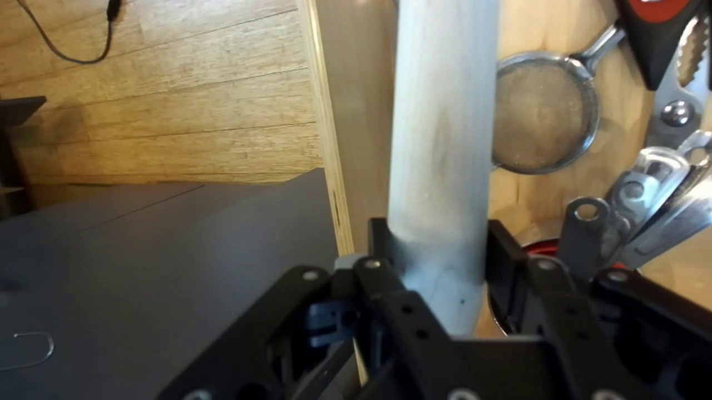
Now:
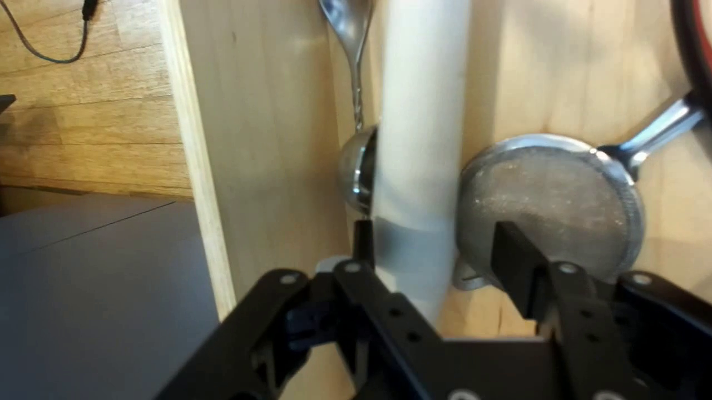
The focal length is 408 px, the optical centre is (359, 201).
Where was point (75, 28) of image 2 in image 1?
[99, 29]
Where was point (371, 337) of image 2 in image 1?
on the gripper
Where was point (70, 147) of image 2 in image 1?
[98, 143]
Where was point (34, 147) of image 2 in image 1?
[62, 146]
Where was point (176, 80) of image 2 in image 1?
[303, 16]
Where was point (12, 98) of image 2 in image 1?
[42, 99]
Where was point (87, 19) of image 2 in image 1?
[111, 20]
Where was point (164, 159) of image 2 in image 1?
[190, 148]
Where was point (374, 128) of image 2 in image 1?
hidden
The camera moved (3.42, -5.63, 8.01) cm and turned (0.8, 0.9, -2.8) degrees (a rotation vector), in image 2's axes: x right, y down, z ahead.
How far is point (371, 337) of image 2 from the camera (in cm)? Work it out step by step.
Match in image 1: it moves with the camera, so can't triangulate
Depth by eye ≈ 9.4 cm
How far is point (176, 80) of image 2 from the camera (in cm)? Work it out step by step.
Match in image 1: (303, 16)
Lens distortion: small
Without the rotation = (303, 16) rotated by (-0.8, -0.9, 2.8) degrees = (306, 20)
Parallax in x = 306 - 176 = 130 px
Pixels from centre = 306 - 359 = -53 px
Depth = (focal length * move right - pixels from centre * move ahead) / parallax = (408 * 3.42 - (-53) * 8.01) / 130 = (1395.36 - (-424.53)) / 130 = 1819.89 / 130 = 14.0 cm
